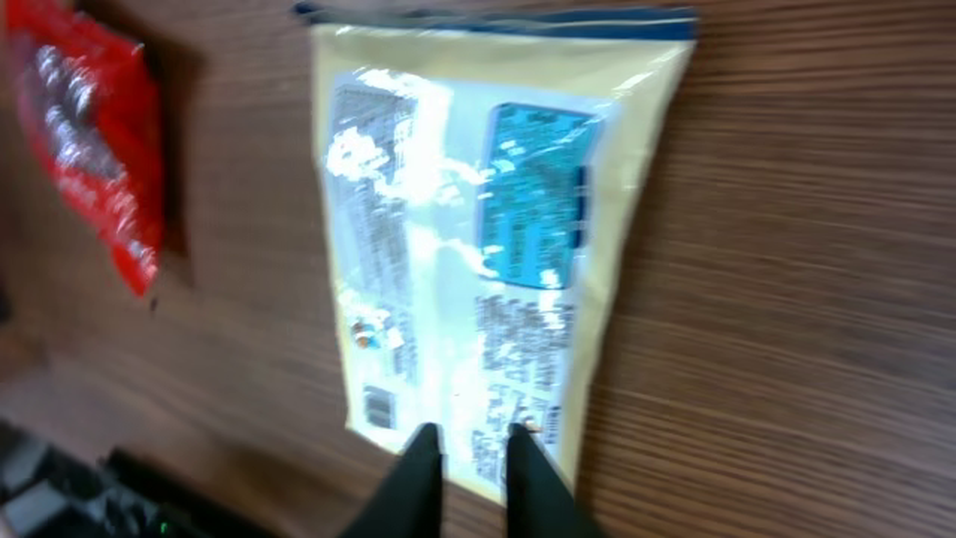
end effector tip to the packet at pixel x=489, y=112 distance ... 4.2 inches
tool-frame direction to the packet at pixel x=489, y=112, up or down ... up
